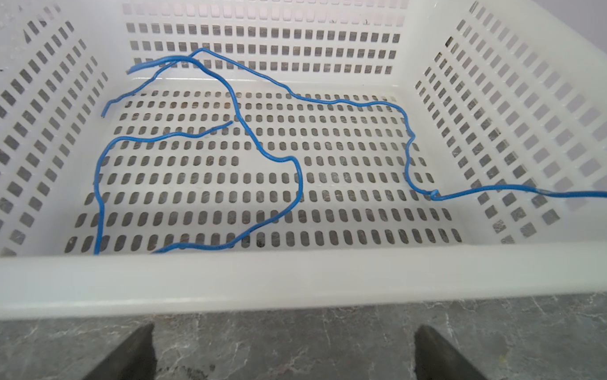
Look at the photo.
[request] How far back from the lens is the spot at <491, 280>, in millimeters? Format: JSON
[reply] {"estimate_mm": 83}
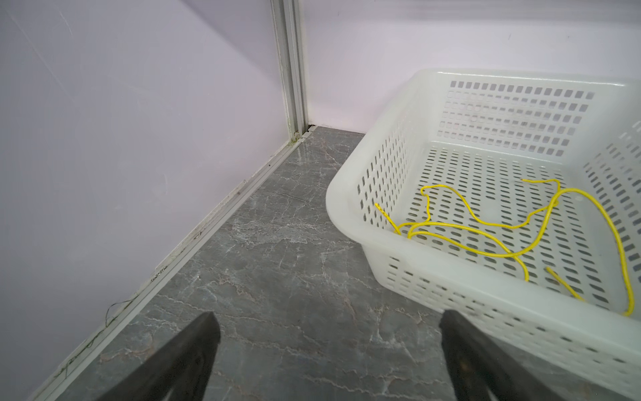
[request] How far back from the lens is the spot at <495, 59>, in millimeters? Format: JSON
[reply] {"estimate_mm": 323}
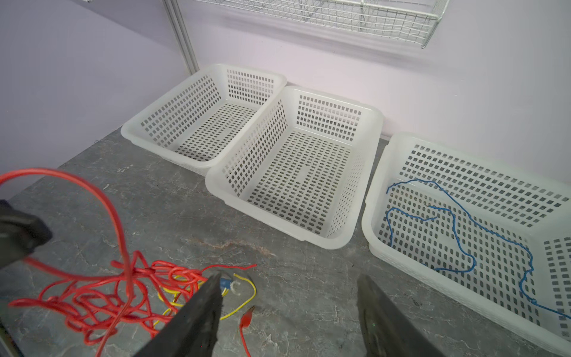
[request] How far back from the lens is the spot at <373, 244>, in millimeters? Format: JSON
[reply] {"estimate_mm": 281}
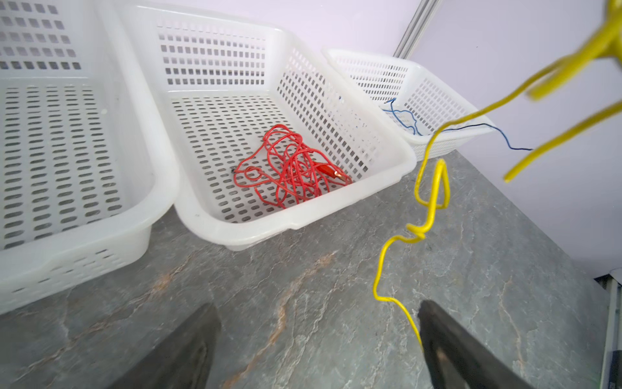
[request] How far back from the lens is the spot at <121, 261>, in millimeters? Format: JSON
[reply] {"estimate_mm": 171}
